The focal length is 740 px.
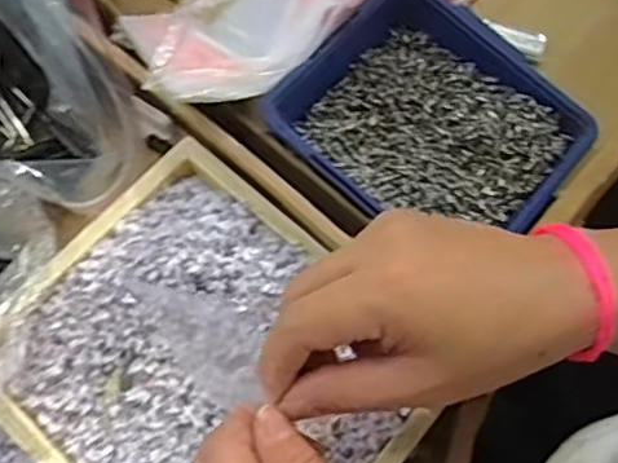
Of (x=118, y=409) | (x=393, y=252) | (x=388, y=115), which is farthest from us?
(x=388, y=115)

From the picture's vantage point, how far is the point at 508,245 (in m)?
0.281

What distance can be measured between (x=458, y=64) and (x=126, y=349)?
234mm

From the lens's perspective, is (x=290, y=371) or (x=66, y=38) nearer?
(x=290, y=371)

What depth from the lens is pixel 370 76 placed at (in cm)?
40.4

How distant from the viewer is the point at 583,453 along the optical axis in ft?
1.469

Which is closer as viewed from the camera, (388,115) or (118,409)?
(118,409)

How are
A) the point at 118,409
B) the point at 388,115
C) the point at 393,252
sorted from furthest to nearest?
1. the point at 388,115
2. the point at 118,409
3. the point at 393,252

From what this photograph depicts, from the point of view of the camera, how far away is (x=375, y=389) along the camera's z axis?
271 millimetres

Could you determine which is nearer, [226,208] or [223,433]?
[223,433]

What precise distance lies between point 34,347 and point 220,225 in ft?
0.363

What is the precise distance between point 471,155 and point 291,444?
192 millimetres

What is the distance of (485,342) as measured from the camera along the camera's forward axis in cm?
26.0

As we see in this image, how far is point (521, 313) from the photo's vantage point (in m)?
0.261

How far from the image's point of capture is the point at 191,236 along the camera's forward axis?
38.2cm

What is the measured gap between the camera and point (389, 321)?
25.4 cm

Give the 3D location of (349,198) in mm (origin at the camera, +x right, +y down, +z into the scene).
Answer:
(20, -17, 371)

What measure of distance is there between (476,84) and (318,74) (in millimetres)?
87

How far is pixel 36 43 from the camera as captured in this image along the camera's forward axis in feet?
1.278

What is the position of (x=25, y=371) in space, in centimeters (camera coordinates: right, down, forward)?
(-14.1, 6.9, 36.9)

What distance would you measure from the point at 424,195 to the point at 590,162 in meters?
0.087

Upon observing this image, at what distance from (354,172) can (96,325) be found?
0.502 feet

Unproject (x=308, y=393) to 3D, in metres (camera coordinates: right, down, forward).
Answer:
(0.000, 0.060, 0.279)
